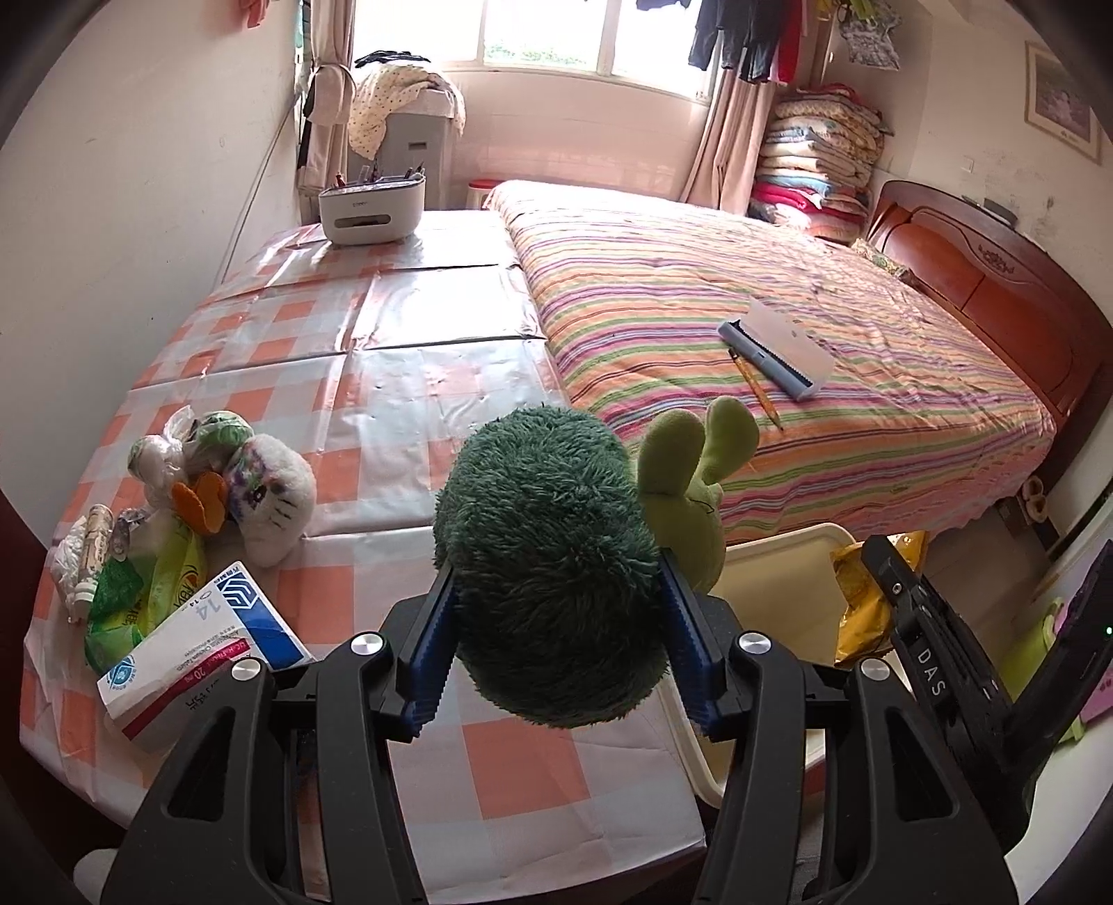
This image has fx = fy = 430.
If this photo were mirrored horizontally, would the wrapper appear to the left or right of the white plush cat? left
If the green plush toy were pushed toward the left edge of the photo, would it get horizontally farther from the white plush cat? no
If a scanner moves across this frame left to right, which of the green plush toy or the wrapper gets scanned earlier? the green plush toy
